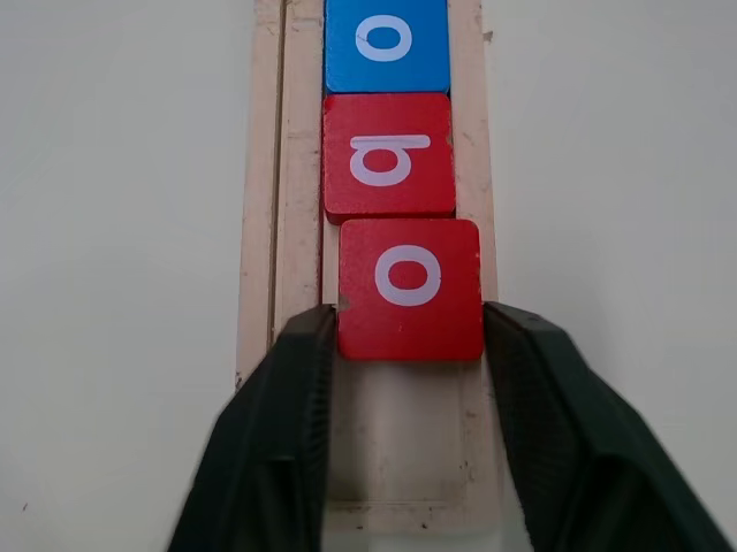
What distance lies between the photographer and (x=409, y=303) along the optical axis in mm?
94

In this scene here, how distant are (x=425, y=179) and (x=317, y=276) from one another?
3.5cm

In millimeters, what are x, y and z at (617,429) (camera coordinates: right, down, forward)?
(34, 21, 61)

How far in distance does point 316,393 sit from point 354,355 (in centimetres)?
2.4

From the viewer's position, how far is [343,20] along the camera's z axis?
11.6 cm

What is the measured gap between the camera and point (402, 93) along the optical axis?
0.112m

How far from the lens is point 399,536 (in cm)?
9.8

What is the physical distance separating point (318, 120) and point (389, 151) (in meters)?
0.022

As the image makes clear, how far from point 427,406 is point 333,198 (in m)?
0.053

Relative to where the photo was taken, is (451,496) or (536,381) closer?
(536,381)

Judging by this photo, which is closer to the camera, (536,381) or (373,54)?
(536,381)

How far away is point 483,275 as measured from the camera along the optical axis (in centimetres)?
11.2

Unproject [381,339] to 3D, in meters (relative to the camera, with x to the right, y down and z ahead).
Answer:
(0.004, 0.013, 0.092)

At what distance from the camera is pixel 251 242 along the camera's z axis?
0.370 ft

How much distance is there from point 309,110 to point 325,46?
17 millimetres

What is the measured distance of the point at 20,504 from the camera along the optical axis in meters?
0.115

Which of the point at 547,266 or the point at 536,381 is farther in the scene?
the point at 547,266

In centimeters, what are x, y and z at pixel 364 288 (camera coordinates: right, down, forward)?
(0.0, 0.3, 9.5)

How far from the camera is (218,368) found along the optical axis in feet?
0.377

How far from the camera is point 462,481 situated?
0.100 m

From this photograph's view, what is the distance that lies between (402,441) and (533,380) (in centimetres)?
4.3
